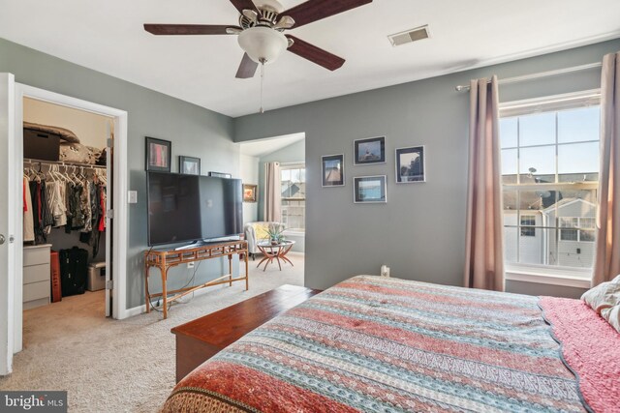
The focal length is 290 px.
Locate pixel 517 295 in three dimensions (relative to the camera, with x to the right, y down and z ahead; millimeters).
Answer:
(1274, 547, 1771)

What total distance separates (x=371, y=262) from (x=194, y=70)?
268cm

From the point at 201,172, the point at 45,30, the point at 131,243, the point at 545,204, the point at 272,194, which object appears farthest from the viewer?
the point at 272,194

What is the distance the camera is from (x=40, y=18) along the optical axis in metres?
1.99

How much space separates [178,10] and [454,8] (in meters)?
1.80

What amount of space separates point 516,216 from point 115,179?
3975 millimetres

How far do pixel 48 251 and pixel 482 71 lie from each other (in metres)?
5.13

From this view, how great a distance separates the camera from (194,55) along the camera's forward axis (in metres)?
2.48

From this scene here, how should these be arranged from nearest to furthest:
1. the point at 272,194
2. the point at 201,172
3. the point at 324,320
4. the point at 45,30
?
the point at 324,320 → the point at 45,30 → the point at 201,172 → the point at 272,194

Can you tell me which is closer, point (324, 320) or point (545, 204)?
point (324, 320)

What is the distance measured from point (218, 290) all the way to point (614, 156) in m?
4.22

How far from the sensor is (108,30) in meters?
2.12

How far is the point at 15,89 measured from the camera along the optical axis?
224 centimetres

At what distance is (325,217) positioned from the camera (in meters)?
3.54

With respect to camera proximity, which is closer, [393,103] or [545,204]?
[545,204]

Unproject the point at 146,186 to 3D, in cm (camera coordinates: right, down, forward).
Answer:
(-169, -21, 299)

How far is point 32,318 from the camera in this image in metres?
2.99

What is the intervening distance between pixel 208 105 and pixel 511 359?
12.9 feet

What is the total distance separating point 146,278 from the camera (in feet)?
10.2

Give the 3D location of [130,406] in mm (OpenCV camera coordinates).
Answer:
(-1056, 1178, 1696)

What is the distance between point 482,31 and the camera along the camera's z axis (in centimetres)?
215

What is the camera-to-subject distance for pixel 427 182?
9.62 feet

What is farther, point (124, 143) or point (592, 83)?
point (124, 143)
